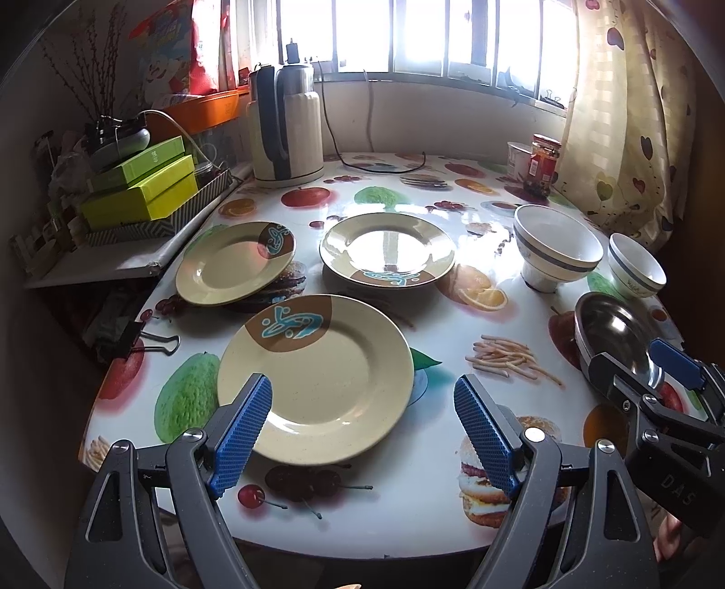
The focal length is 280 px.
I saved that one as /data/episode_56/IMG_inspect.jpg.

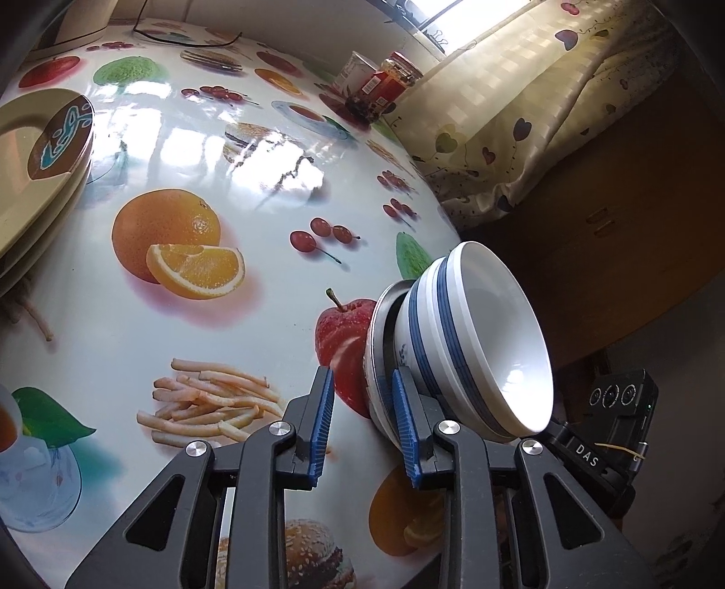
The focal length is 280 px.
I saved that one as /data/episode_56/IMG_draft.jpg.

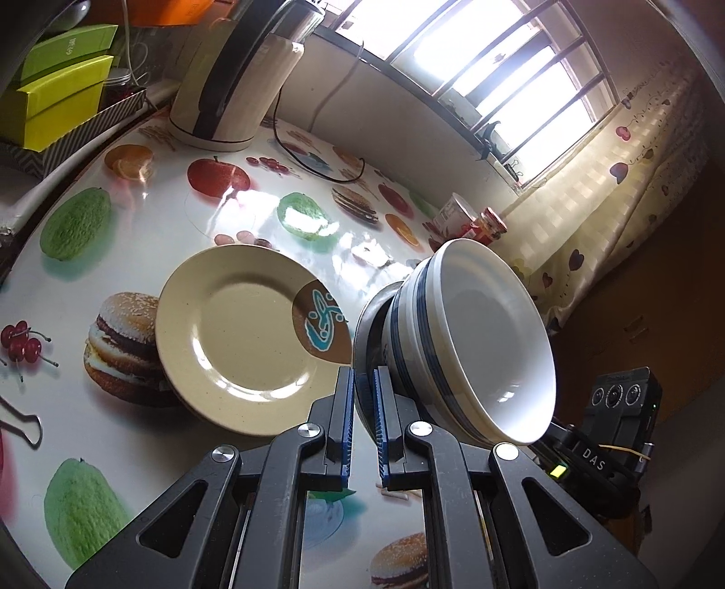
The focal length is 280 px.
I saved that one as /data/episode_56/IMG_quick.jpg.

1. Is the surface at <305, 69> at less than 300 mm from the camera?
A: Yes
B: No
B
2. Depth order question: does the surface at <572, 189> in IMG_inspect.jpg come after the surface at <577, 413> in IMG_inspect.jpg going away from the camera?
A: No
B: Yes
B
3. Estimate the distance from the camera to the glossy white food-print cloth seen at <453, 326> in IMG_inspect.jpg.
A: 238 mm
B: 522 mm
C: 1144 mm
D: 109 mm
A
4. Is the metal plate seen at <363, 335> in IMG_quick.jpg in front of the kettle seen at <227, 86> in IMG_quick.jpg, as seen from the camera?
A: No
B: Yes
B
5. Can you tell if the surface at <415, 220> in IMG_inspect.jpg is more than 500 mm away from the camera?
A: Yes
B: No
B
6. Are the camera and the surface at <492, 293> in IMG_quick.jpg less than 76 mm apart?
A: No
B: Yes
A
